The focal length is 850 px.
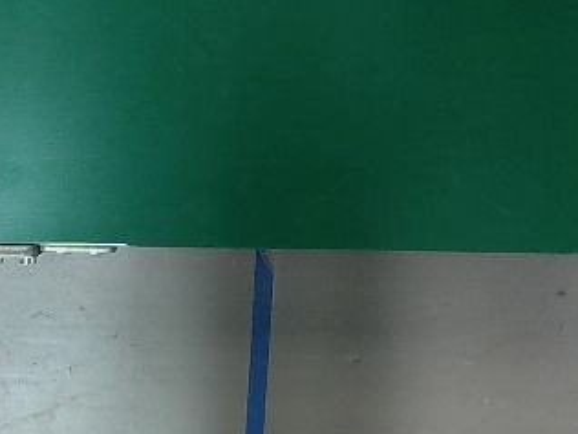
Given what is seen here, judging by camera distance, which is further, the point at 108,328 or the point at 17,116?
the point at 108,328

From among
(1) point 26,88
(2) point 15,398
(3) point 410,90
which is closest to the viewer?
(1) point 26,88

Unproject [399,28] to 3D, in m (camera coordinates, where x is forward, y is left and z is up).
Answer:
(0.381, -0.047, 0.082)

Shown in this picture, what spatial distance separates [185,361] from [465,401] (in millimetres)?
155

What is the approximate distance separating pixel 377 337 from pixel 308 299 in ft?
0.14

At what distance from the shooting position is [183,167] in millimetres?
373

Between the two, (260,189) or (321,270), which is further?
(321,270)

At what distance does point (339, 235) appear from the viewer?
0.38m

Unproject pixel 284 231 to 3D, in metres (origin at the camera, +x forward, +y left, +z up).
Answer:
(0.380, 0.002, -0.007)

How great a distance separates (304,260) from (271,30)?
0.13 metres

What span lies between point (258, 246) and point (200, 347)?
9.8 cm

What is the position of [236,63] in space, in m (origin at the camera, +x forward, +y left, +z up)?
(0.373, 0.023, 0.067)

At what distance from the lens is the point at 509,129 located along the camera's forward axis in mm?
392

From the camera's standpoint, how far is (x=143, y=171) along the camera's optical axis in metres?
0.37

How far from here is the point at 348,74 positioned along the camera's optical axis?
0.38 meters

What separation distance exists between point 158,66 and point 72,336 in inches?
6.26

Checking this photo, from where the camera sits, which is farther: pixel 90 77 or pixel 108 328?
pixel 108 328

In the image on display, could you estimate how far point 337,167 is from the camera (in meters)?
0.38

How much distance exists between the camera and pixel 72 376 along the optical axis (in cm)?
44.3

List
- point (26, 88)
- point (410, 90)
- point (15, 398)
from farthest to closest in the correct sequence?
1. point (15, 398)
2. point (410, 90)
3. point (26, 88)

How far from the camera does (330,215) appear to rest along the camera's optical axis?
0.38m

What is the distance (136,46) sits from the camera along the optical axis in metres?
0.37
